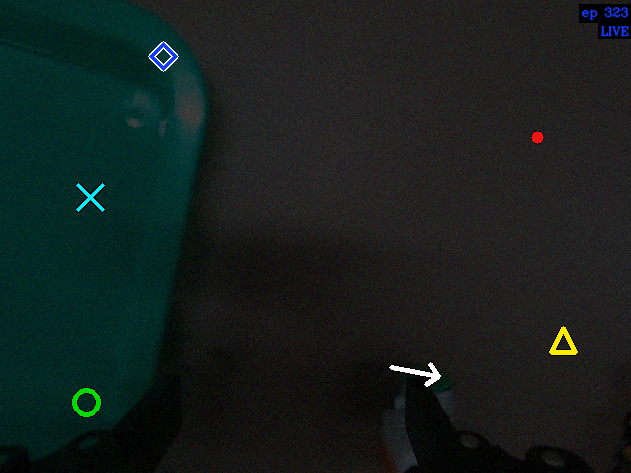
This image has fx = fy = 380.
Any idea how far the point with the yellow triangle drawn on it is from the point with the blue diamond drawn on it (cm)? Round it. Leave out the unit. 24
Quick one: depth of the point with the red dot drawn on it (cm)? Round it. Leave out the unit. 19
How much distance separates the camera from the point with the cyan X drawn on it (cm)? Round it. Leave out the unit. 18
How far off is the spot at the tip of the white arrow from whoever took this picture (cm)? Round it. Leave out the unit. 19
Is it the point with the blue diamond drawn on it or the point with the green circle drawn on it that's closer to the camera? point with the blue diamond drawn on it
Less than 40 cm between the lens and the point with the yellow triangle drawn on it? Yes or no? Yes
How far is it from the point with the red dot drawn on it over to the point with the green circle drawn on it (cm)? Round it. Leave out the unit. 26
